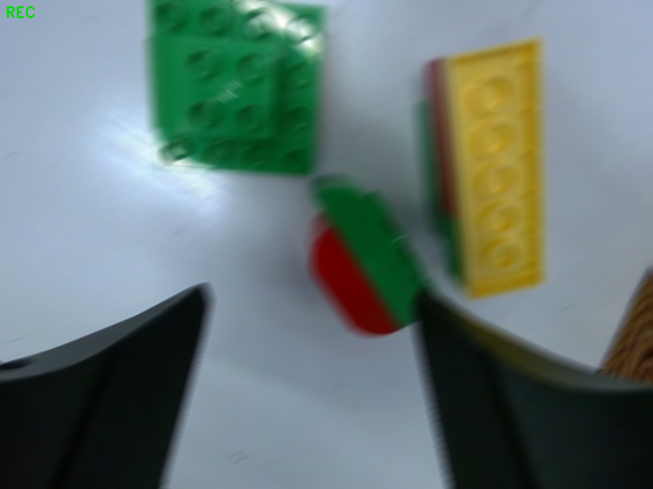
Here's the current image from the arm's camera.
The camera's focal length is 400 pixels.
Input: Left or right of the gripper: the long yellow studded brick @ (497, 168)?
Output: Right, that's it.
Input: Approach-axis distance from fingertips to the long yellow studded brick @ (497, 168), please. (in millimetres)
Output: The long yellow studded brick @ (497, 168): 40 millimeters.
